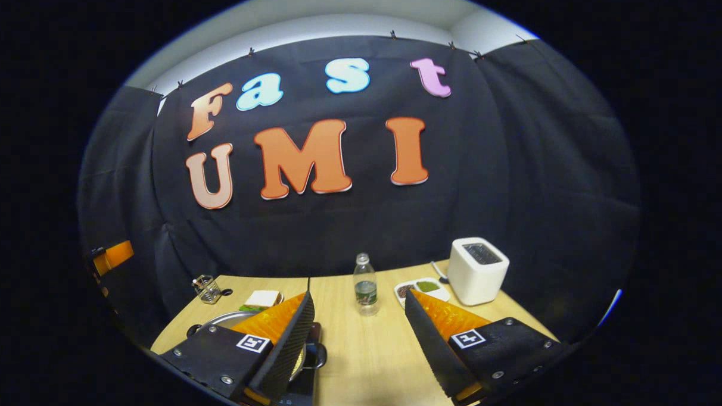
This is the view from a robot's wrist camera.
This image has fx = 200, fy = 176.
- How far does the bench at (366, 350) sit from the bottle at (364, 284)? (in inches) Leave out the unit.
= 7.6
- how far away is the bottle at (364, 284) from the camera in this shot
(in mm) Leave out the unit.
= 420
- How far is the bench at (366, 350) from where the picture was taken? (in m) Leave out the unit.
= 0.312
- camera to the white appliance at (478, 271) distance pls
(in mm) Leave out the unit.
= 380
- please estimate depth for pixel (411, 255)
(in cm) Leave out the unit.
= 78.3
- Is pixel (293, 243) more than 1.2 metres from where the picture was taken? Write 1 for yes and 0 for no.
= 0
